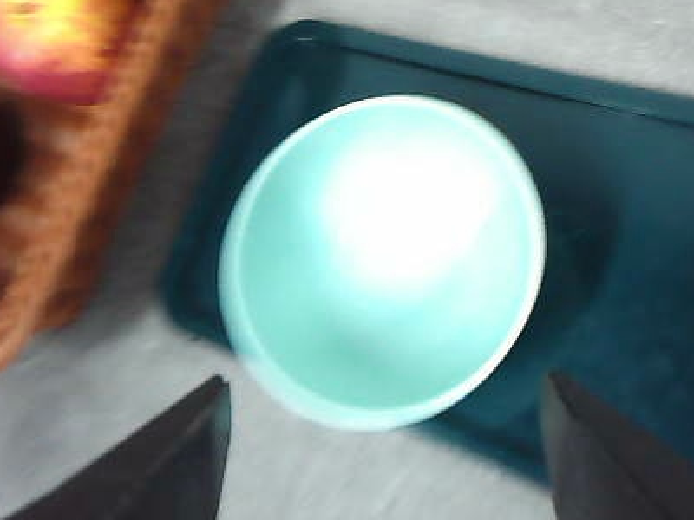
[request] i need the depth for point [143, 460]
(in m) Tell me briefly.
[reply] 0.096 m or so.
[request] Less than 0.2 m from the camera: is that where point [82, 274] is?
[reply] no
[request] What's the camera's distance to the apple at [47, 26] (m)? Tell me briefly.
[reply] It's about 0.348 m away.
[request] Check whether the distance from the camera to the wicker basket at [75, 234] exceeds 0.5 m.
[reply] no
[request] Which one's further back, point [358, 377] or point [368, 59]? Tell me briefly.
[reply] That would be point [368, 59].
